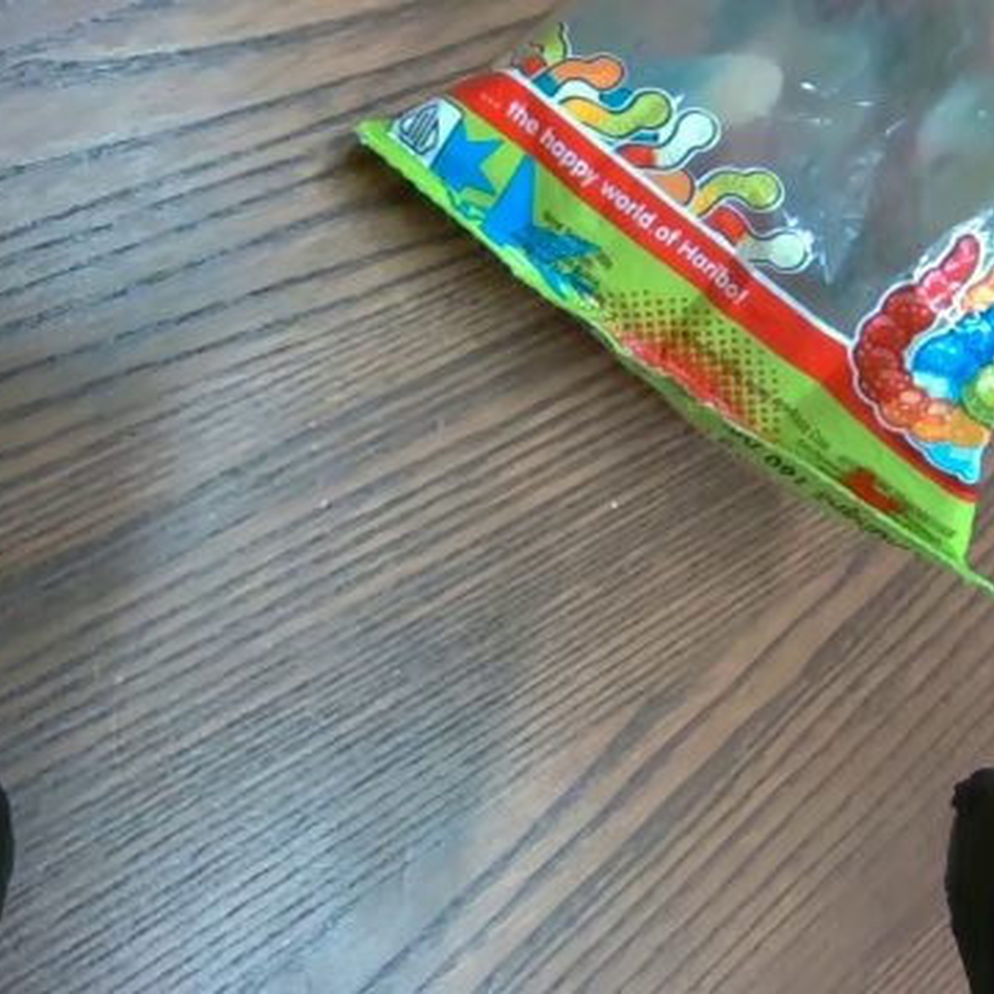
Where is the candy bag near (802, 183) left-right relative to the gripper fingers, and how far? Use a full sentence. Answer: The arm's lateral step to align the jaws with the candy bag near (802, 183) is 5.7 centimeters right.
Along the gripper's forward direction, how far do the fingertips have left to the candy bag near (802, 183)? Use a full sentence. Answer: Looking down the gripper's axis, the fingertips are behind the candy bag near (802, 183) by 8.7 centimeters.
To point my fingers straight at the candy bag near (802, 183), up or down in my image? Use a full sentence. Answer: Pointing the TCP at the candy bag near (802, 183) means moving it in the image up.
